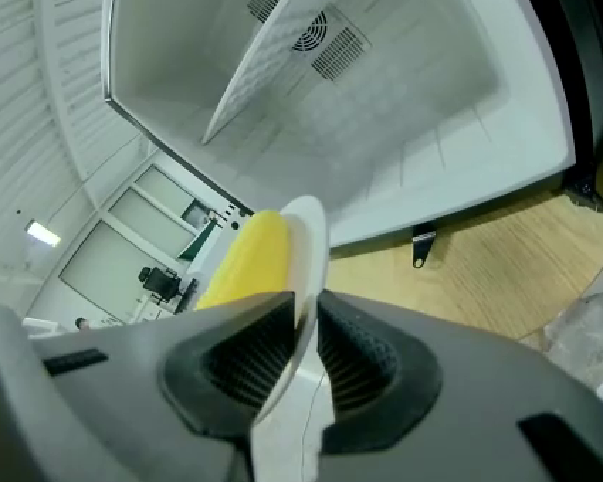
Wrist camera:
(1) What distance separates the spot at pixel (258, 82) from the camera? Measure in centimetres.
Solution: Somewhere near 28.2 centimetres.
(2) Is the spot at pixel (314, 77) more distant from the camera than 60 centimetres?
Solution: no
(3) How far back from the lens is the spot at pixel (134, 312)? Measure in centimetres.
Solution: Roughly 394.5 centimetres from the viewpoint.
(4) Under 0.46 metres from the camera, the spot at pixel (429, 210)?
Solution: yes
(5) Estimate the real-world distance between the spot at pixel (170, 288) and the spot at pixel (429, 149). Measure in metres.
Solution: The distance is about 5.107 metres.
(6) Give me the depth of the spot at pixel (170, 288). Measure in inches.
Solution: About 167.8 inches.
